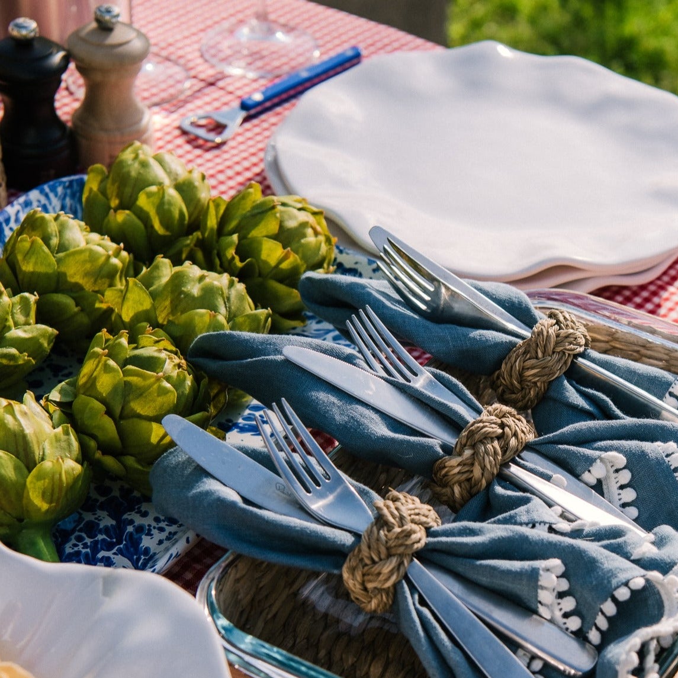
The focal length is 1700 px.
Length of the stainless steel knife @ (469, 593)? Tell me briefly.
At its longest, the stainless steel knife @ (469, 593) measures roughly 21.7cm.
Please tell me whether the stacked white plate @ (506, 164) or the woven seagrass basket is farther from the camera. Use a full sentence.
From the camera's viewpoint, the farther of the stacked white plate @ (506, 164) and the woven seagrass basket is the stacked white plate.
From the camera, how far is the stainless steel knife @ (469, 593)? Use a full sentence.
Relative to the camera, the stainless steel knife @ (469, 593) sits at a depth of 74.1cm.
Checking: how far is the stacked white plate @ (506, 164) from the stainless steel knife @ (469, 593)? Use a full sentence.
The estimated distance from the stainless steel knife @ (469, 593) to the stacked white plate @ (506, 164) is 44.4cm.
